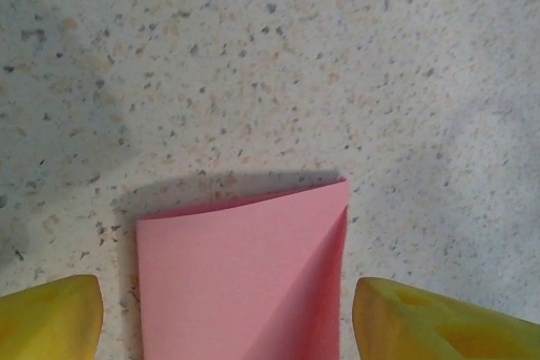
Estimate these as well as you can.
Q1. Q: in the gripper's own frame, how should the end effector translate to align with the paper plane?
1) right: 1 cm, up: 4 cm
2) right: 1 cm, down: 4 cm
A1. 2

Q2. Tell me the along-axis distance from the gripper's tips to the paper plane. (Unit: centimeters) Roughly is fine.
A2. 4 cm

